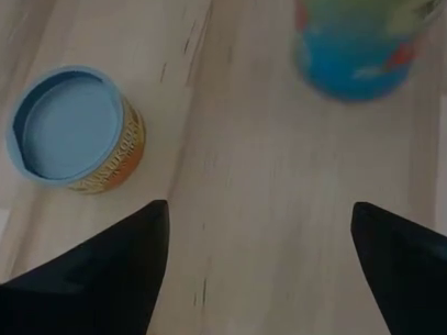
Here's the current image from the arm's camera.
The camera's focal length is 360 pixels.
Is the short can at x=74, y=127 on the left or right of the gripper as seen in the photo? left
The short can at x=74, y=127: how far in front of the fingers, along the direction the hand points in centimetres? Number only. 8.3
